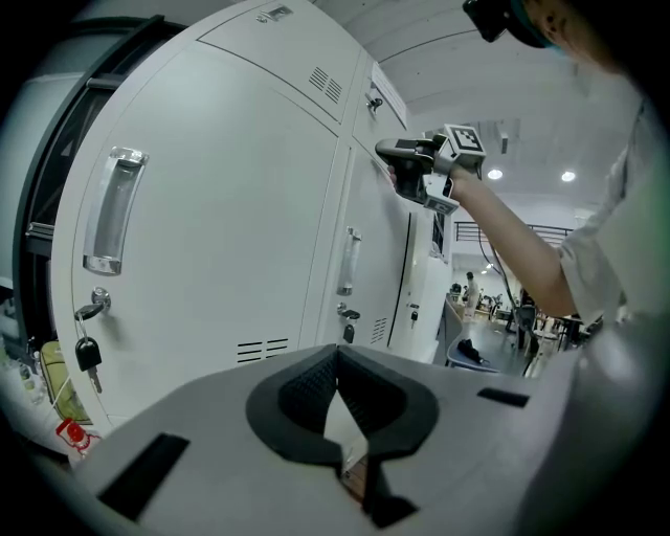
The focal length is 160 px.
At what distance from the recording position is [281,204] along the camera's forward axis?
0.171m

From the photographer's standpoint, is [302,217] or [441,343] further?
[441,343]

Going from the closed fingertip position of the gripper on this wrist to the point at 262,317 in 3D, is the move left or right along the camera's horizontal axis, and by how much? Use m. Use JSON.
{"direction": "left", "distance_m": 0.091}

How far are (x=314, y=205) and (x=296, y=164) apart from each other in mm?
58

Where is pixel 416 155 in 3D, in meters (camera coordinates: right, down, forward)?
(0.142, -0.195, 0.222)

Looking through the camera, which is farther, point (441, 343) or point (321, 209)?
point (441, 343)

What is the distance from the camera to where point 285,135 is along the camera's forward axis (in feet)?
0.519

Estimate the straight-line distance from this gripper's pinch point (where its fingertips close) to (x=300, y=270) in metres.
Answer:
0.115

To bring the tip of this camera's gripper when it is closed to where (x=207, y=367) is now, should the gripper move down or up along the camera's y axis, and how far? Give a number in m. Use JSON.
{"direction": "down", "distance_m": 0.055}

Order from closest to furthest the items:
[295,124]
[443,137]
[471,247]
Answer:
[295,124], [443,137], [471,247]

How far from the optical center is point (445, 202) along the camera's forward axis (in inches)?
8.69

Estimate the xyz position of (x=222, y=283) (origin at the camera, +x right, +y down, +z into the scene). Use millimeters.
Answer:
(-110, 15, 137)

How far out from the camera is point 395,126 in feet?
1.193

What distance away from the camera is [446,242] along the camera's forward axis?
493.2 centimetres

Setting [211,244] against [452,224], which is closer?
[211,244]

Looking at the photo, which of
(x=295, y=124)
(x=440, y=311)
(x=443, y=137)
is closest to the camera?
(x=295, y=124)

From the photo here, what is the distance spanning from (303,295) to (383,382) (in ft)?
0.525

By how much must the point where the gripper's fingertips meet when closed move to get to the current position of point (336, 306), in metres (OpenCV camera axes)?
(-0.004, 0.008, 0.140)

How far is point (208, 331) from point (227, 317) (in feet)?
0.080

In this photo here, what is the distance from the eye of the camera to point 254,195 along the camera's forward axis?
149 millimetres

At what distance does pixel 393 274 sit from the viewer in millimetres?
394

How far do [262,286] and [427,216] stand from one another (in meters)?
0.692

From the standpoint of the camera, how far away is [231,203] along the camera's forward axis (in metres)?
0.134

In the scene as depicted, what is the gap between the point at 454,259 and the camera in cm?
525.8

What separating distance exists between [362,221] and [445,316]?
1.033 meters

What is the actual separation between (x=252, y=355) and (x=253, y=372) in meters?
0.128

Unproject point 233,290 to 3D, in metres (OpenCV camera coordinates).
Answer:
(-0.102, 0.023, 0.145)
